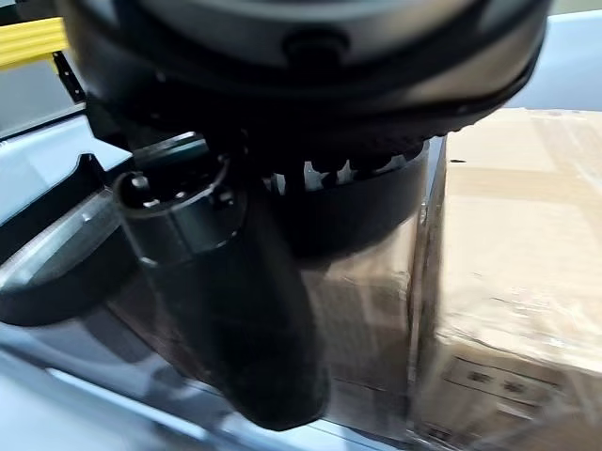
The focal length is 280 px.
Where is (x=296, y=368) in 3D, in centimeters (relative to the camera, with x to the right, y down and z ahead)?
(-0.1, 3.8, 7.9)

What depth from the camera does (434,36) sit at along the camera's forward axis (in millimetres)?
42

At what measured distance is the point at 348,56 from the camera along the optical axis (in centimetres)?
4.4

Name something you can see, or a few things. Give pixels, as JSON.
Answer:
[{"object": "cardboard box", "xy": [508, 236]}]

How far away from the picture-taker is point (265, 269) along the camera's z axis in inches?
2.67

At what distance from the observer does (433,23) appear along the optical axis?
4.1cm

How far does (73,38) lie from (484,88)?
0.234ft

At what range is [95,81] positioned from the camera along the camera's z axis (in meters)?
0.051

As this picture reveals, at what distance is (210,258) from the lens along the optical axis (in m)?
0.061

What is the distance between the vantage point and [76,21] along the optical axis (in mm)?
43

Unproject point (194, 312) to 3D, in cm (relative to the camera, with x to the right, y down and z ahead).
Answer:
(-2.5, 1.9, 6.7)

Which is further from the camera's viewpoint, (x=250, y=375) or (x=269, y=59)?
(x=250, y=375)

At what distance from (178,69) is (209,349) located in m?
0.062

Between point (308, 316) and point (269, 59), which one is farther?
point (308, 316)

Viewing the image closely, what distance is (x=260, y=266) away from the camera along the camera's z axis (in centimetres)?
6.7
